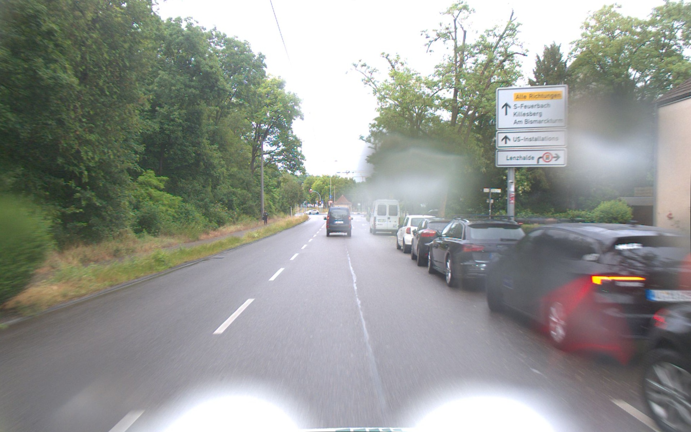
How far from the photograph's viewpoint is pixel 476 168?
37.5m

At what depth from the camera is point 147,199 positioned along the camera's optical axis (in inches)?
1407

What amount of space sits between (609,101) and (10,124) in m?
35.6

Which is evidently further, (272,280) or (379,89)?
(379,89)

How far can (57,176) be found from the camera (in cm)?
2479

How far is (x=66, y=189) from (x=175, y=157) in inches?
750

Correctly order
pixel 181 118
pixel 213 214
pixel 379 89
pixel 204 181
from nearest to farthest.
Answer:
pixel 379 89 < pixel 181 118 < pixel 204 181 < pixel 213 214

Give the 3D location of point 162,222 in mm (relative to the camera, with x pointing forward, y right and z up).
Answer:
(34911, -11333, -570)

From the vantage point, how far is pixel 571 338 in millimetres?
6624

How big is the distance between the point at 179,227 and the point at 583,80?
27.8m

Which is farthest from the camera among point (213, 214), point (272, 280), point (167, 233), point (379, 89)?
point (213, 214)

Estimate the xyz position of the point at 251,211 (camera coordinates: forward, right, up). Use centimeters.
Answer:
(7109, -1214, 15)

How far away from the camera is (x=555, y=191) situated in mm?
37781

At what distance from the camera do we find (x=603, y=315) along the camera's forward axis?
19.0ft

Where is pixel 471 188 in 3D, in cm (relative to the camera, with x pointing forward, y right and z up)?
(3844, 797, 154)

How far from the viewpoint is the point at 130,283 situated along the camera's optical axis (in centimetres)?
1323

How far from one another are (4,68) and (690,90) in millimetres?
25512

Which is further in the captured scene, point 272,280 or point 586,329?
point 272,280

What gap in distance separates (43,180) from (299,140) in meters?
54.0

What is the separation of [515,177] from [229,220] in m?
28.2

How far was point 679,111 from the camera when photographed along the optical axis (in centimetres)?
2509

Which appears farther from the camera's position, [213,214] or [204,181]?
[213,214]

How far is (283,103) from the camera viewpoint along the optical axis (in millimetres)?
72941
